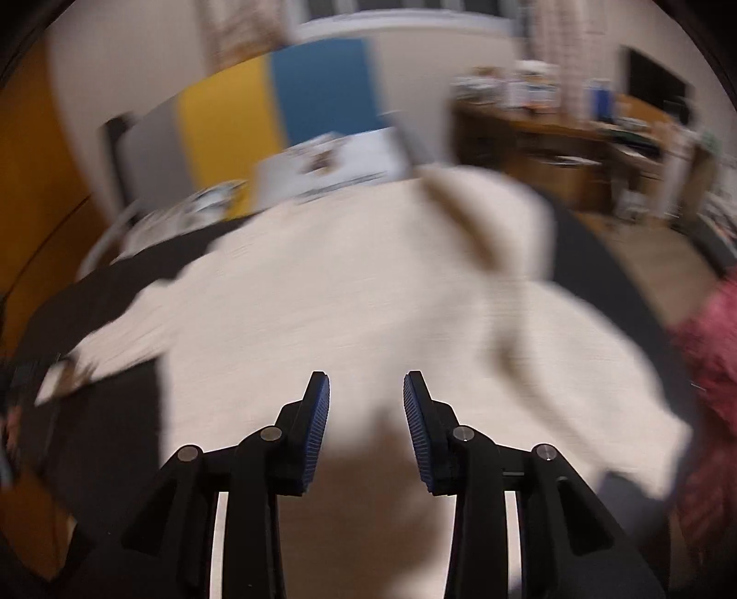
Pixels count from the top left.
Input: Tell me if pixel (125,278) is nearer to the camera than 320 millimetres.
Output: no
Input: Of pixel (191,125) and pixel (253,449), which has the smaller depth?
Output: pixel (253,449)
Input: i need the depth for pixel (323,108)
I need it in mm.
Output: approx. 806 millimetres
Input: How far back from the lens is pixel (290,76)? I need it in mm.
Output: approx. 717 millimetres
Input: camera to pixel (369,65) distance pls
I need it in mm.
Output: approx. 721 millimetres
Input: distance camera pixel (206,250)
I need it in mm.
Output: approx. 434 millimetres
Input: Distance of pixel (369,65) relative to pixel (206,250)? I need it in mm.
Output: approx. 856 millimetres
